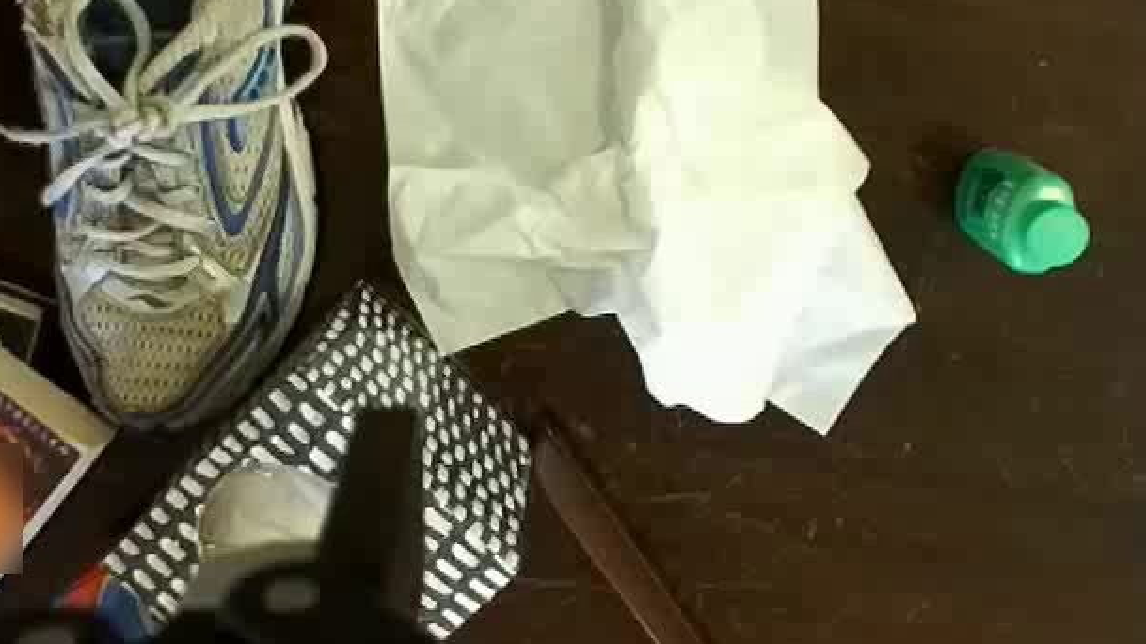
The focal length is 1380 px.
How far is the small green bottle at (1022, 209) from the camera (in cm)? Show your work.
Real span ≈ 4.1 cm
Opposite edges: (990, 257), (1049, 170)
Span in pixels = √((1049 − 990)² + (257 − 170)²) = 105 px
Depth = focal length × real span / span in pixels = 1380 × 4.1 / 105 = 53.9 cm
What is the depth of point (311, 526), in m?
0.527
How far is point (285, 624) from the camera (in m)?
0.110
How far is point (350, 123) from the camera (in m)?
0.600
